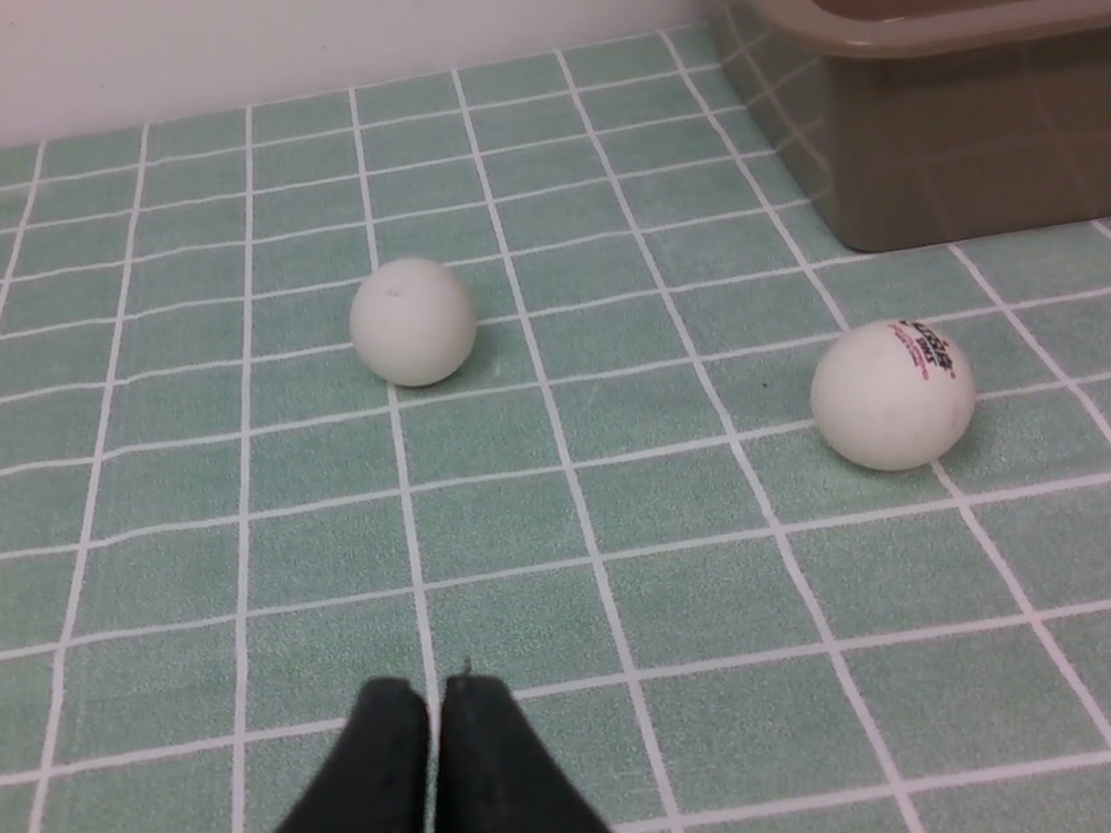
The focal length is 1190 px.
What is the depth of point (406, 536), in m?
0.33
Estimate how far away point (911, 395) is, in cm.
30.5
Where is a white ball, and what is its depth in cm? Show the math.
Pixel: (894, 373)
Edge pixels: (893, 320), (893, 470)
Size in the image = 470 - 320 = 150 px
Actual size ≈ 4.0 cm
Distance = focal length * actual size / size in the image = 1190 * 4.0 / 150 = 31.7 cm
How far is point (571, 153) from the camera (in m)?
0.48
